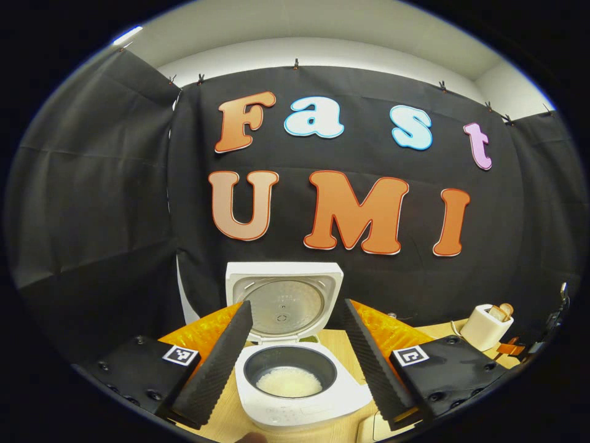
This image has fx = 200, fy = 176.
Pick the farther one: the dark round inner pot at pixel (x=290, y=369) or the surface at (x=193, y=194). surface at (x=193, y=194)
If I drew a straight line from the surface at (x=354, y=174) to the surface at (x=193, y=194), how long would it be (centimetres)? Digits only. 70.2
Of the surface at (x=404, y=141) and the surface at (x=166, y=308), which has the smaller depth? surface at (x=404, y=141)
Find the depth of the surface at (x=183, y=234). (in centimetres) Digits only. 83.3
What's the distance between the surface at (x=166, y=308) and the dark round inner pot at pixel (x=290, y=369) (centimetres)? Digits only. 71.2
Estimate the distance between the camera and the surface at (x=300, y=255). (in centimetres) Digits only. 71.1
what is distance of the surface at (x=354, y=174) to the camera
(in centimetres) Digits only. 63.7
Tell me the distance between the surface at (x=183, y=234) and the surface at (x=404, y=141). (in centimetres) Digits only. 105.1
